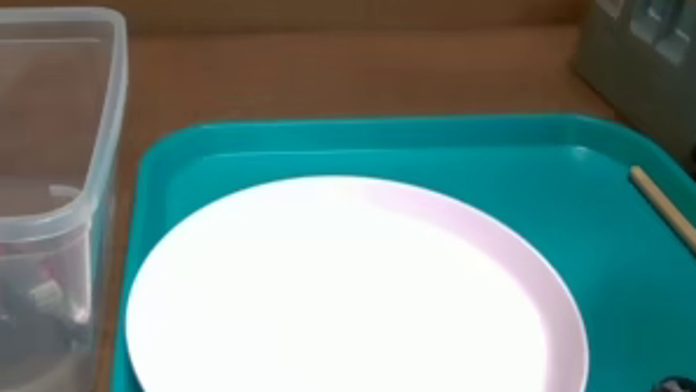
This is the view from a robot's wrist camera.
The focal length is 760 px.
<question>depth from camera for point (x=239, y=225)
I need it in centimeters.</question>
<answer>Around 36 centimeters.</answer>
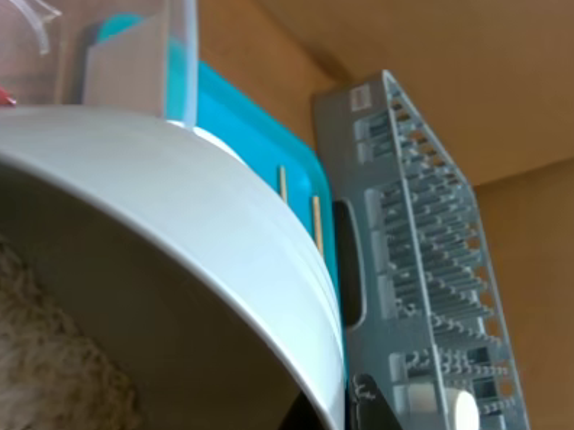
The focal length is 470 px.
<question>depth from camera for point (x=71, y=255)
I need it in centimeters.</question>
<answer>Around 12 centimeters.</answer>
